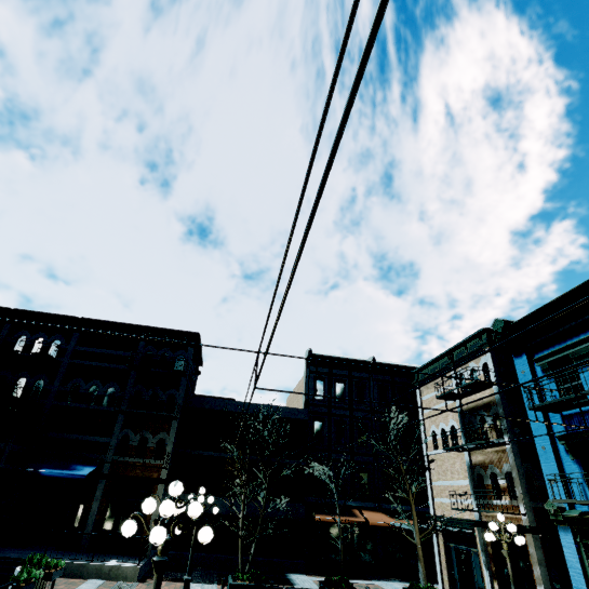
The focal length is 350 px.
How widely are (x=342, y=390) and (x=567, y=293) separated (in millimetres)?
16117

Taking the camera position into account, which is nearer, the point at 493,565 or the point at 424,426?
the point at 493,565

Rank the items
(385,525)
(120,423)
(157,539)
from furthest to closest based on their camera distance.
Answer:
(385,525)
(120,423)
(157,539)

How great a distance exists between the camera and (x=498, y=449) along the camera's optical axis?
1608 centimetres

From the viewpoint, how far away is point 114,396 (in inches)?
772

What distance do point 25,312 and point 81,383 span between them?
6048 millimetres

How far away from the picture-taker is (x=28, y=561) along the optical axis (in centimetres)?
1090

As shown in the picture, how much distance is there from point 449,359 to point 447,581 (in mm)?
11517

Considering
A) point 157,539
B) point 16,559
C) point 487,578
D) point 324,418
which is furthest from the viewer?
point 324,418

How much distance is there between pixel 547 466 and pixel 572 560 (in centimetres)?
287

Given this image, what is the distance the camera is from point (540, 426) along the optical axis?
1375 cm

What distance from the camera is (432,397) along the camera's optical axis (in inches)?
862

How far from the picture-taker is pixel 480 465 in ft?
55.8

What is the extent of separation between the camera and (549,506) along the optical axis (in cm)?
1241

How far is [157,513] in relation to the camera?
16.9m

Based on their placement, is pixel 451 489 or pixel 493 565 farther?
pixel 451 489

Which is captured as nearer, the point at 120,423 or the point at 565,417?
the point at 565,417

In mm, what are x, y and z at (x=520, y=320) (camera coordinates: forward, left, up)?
(15107, -9522, -1174)

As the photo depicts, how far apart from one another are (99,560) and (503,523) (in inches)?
654

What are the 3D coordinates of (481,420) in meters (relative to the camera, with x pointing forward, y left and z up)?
(17.57, -9.32, -6.42)

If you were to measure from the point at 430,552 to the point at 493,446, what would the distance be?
10847mm

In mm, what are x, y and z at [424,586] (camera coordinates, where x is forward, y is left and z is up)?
(13839, -5226, -11904)

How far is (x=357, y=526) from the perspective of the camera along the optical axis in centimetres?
2162
